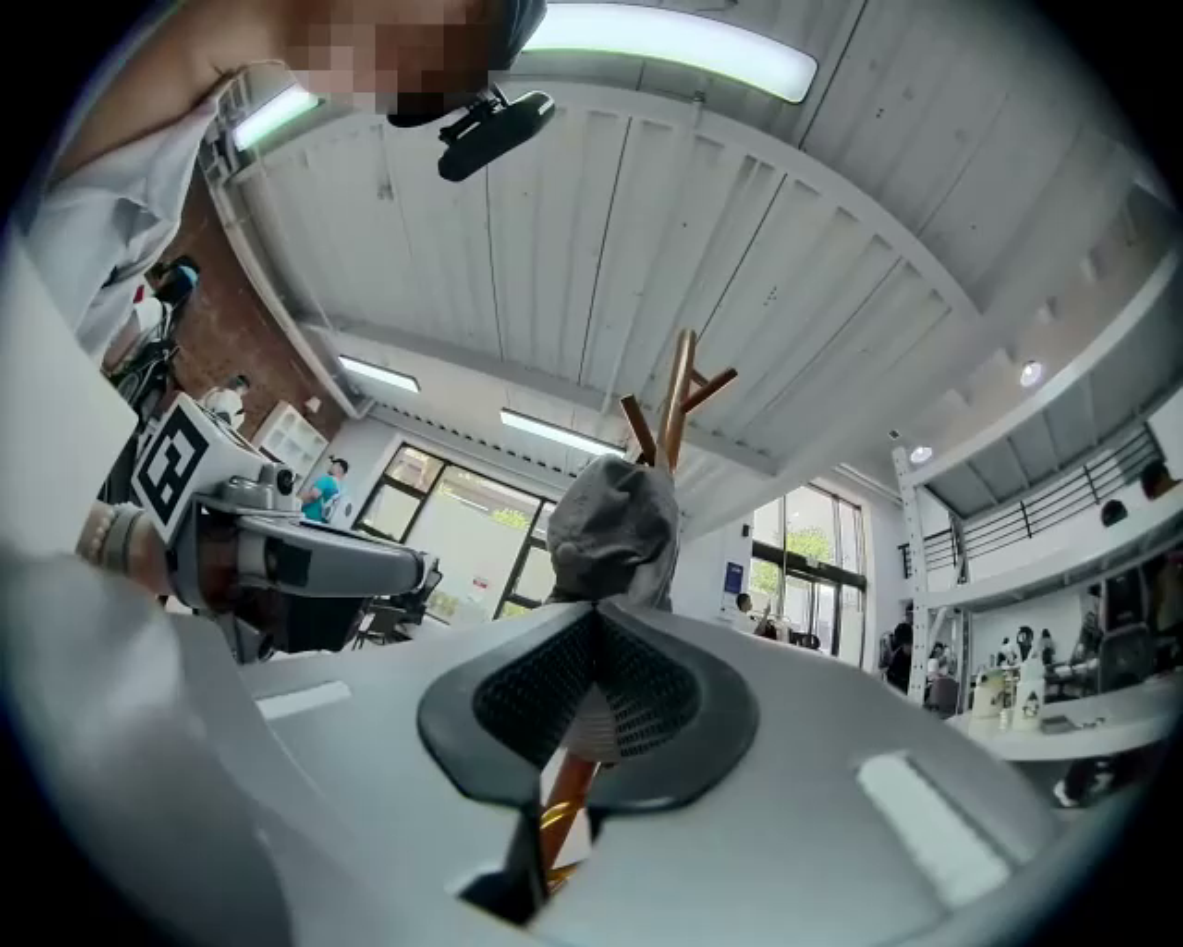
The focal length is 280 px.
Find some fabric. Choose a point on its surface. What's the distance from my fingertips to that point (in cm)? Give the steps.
Where the fingertips would meet: at (577, 599), depth ~ 10.7 cm
Fabric: at (614, 528), depth ~ 23.3 cm
Forward = object depth - fingertip depth = 23.3 - 10.7 = 12.6 cm
Right of the fingertips ~ 2.4 cm
Down from the fingertips ~ -0.3 cm
Total distance = sqrt(forward**2 + right**2 + down**2) = sqrt(12.6**2 + 2.4**2 + (-0.3)**2) = 12.8 cm
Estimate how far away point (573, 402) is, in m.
2.343
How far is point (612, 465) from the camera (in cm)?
26.9
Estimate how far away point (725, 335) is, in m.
1.573
